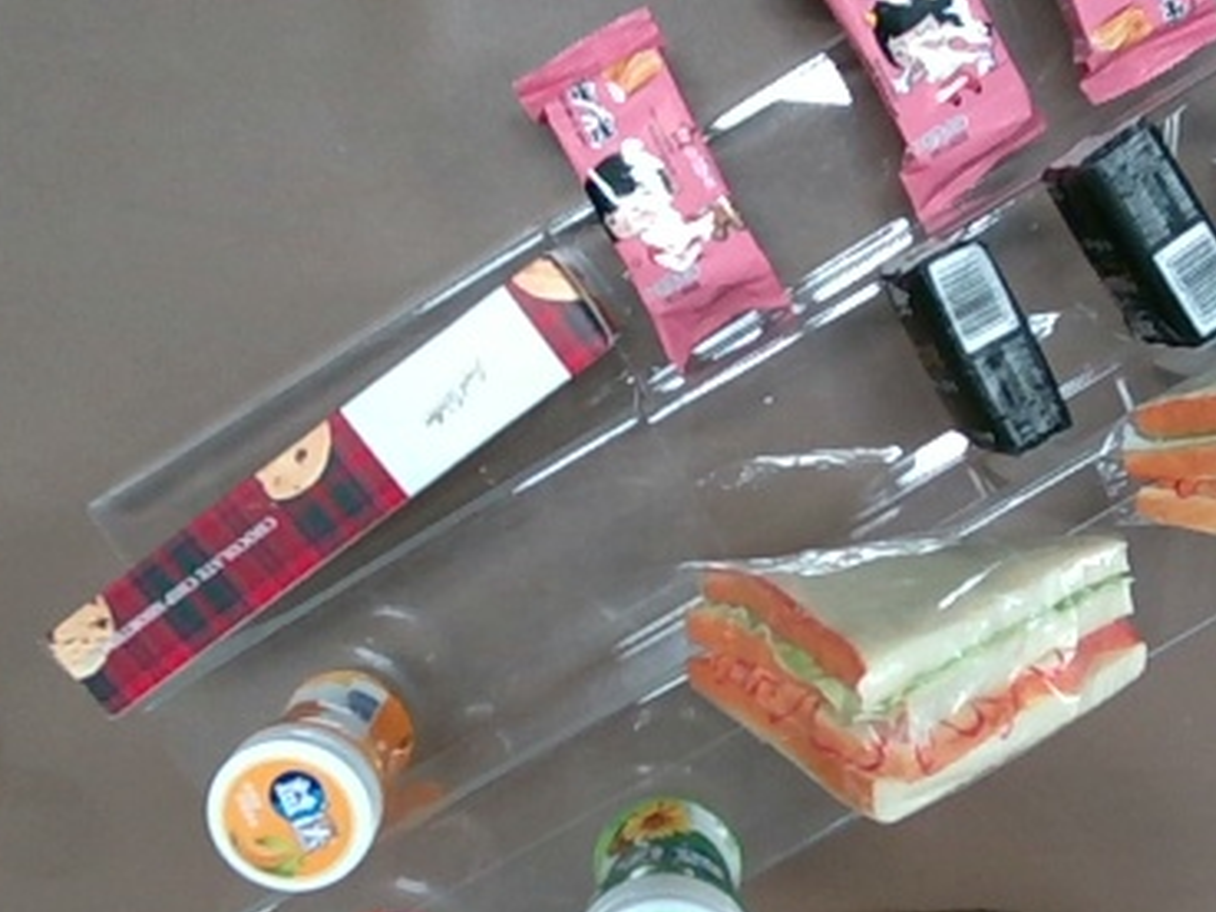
> To put the sandwich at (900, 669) at the image centre by sliding the object itself, should it move left or right?
left
> To slide the sandwich away from the centre of the photo, which side of it should I push, left or right?
left
